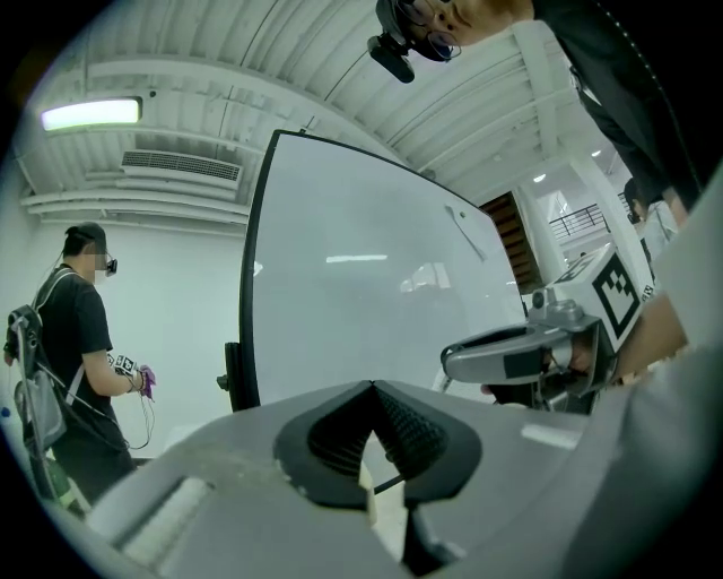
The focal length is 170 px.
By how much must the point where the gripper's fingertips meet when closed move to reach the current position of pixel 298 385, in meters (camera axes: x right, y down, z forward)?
(-0.106, 0.090, 0.121)

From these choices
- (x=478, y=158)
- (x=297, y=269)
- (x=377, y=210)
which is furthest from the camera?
(x=478, y=158)

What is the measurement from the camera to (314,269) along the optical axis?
0.970 feet

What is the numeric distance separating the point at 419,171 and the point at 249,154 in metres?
1.700

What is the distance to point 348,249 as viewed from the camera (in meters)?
0.339

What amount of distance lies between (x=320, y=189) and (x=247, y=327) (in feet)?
1.065

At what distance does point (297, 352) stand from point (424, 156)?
2.147 m

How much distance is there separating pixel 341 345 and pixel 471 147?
235.6cm

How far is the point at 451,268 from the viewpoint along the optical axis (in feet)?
1.589

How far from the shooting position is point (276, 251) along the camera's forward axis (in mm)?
272

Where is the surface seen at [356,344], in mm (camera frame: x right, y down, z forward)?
(-13, 94, 291)

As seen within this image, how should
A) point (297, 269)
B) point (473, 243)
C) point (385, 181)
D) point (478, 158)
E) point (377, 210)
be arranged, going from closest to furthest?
1. point (297, 269)
2. point (377, 210)
3. point (385, 181)
4. point (473, 243)
5. point (478, 158)

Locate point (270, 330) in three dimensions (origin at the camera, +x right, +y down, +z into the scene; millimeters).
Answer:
(-140, 60, 235)

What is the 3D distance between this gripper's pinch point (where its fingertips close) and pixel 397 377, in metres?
0.234

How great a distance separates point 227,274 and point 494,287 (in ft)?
8.239

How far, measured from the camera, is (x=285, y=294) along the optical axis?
261mm

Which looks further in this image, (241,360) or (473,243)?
(473,243)

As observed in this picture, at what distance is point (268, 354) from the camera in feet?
0.735

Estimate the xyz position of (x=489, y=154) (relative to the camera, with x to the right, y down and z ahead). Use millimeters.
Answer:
(1470, -1595, 1393)

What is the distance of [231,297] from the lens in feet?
5.779

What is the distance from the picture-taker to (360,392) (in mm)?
91

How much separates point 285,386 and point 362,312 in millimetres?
178

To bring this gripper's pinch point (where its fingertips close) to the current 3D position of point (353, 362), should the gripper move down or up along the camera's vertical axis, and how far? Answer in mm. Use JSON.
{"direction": "down", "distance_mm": 69}

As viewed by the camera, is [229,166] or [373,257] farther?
[229,166]

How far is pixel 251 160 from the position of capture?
1277 mm

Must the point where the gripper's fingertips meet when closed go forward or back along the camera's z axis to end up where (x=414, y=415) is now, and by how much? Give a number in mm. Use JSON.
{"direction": "back", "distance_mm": 44}

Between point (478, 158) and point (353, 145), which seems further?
point (478, 158)
